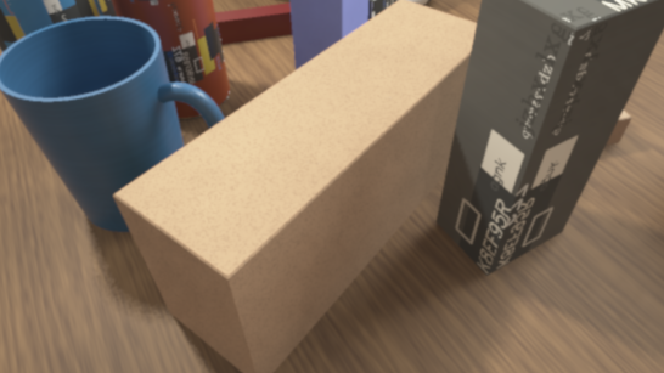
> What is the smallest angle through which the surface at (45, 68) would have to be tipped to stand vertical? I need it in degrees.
3
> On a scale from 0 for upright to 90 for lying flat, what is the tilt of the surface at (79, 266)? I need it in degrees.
90
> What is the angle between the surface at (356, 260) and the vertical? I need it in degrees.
0
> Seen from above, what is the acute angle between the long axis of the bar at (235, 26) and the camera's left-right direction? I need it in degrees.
15
